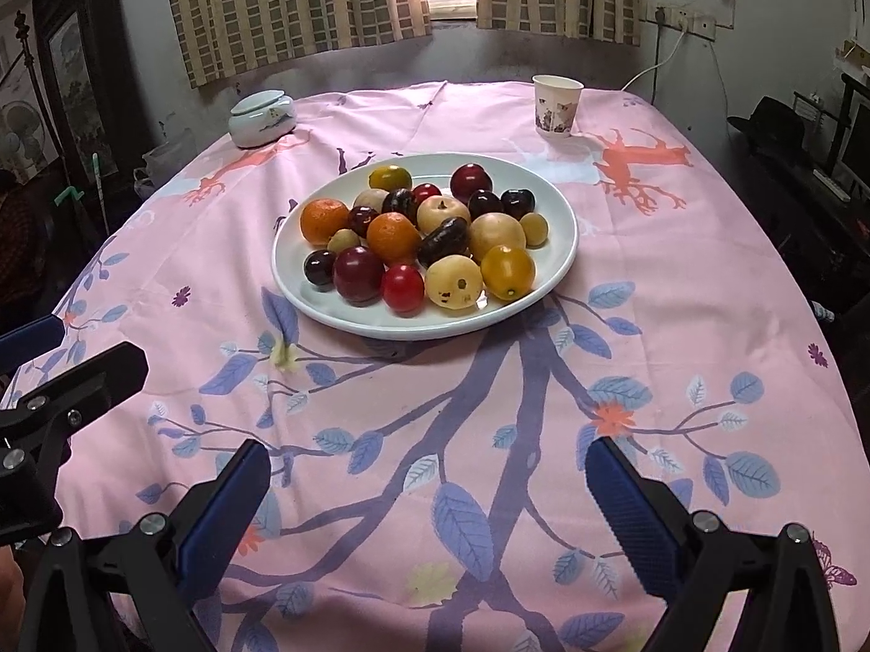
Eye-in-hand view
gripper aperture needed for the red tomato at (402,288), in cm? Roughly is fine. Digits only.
3
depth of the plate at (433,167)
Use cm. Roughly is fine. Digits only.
38
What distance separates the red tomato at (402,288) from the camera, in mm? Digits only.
256
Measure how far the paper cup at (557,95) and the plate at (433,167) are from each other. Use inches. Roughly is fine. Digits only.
9
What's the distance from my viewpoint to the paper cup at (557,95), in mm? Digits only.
416
